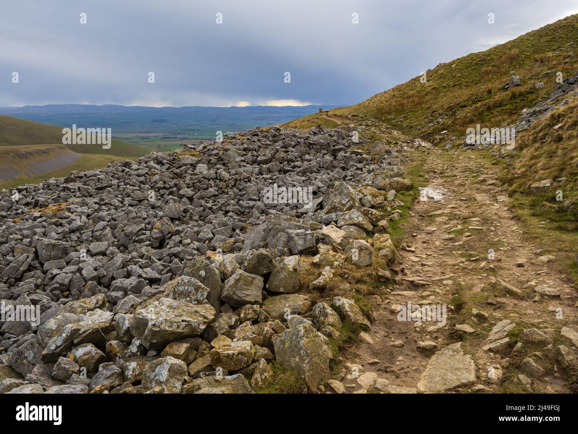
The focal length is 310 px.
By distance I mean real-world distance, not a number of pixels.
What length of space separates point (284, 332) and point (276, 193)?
1664cm

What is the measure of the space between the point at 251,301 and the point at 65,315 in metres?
4.94

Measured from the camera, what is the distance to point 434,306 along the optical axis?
29.4 ft

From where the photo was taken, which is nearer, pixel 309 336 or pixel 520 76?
pixel 309 336

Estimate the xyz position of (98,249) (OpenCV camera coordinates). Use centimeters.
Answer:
(-945, 158, 1556)

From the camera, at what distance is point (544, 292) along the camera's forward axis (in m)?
8.47

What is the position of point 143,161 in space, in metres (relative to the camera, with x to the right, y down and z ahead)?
(-13.65, -5.16, 29.41)

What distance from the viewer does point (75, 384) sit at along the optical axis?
6123 mm

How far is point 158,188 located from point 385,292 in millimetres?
19654

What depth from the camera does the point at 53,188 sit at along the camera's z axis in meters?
24.2

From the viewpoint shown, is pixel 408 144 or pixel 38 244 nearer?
pixel 38 244

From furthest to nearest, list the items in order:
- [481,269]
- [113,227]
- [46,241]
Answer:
[113,227]
[46,241]
[481,269]

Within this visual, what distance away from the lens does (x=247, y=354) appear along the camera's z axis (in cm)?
658

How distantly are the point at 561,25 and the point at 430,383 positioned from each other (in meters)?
84.3

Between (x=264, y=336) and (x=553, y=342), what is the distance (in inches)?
241

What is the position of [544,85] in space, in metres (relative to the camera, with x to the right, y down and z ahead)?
(30.63, -15.73, 37.82)

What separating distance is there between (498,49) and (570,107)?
2112 inches

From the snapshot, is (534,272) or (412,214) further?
(412,214)

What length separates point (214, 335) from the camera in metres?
7.48

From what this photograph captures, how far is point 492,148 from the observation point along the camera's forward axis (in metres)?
27.0

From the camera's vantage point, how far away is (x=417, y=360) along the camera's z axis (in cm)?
713

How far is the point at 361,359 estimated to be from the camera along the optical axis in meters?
7.16
